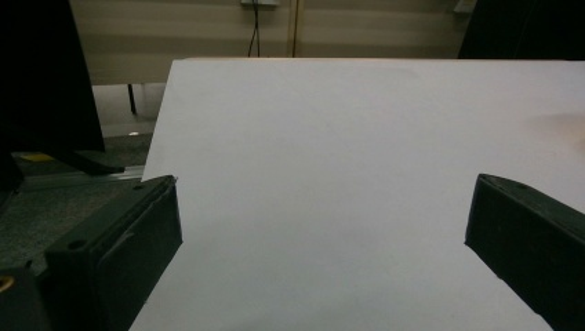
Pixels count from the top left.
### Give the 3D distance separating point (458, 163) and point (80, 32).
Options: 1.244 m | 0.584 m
1.244 m

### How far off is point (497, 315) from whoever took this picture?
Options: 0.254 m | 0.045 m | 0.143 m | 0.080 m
0.143 m

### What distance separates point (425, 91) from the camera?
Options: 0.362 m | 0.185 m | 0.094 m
0.362 m

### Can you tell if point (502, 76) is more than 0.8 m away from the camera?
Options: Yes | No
No

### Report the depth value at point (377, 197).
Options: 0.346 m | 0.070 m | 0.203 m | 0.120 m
0.203 m

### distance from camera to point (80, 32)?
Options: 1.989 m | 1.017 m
1.017 m

